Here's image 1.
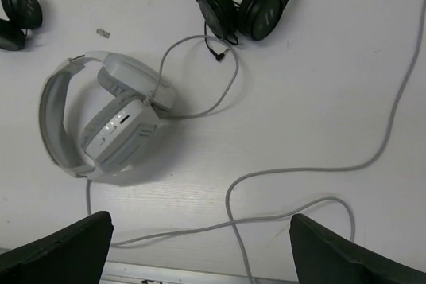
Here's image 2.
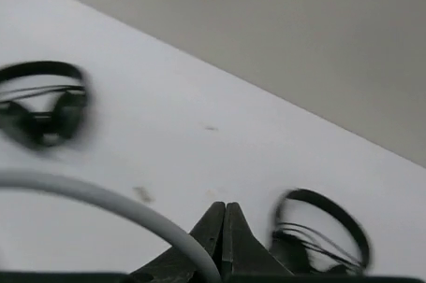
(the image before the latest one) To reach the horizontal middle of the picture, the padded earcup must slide right.
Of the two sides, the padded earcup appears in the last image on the left.
